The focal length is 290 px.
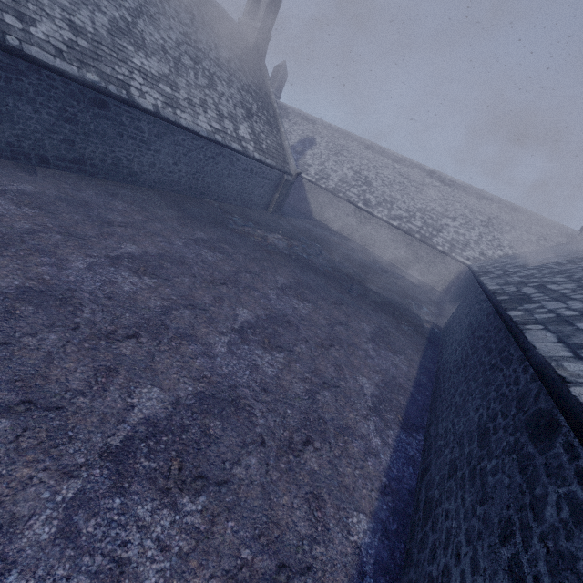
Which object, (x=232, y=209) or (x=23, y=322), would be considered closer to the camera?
(x=23, y=322)

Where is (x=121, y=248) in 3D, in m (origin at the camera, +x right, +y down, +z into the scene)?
(-4.16, -1.06, 7.14)

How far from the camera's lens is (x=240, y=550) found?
3.01 m

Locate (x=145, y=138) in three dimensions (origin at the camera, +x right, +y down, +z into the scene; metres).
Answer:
(-5.61, -5.89, 11.18)

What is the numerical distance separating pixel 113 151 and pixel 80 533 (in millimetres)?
11714

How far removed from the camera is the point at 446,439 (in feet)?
16.2

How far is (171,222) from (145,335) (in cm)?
626

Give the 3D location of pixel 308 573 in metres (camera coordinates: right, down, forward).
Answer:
(0.18, 3.00, 3.10)

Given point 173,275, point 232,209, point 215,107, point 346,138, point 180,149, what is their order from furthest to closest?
point 346,138 > point 232,209 > point 215,107 > point 180,149 > point 173,275

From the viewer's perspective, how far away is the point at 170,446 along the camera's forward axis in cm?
359

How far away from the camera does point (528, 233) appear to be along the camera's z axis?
24.6 metres

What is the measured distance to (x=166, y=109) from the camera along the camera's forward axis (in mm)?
11266

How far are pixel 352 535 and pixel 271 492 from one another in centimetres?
116

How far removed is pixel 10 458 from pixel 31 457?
0.16 metres

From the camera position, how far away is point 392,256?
84.8 feet

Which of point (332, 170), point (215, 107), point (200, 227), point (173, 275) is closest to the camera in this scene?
point (173, 275)

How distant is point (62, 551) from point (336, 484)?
10.4ft

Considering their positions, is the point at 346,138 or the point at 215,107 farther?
the point at 346,138

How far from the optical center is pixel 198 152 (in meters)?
13.4

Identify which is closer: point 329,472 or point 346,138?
point 329,472

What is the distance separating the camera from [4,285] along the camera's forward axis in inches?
180

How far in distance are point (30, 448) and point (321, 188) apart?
28.4m

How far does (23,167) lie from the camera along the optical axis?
8602mm
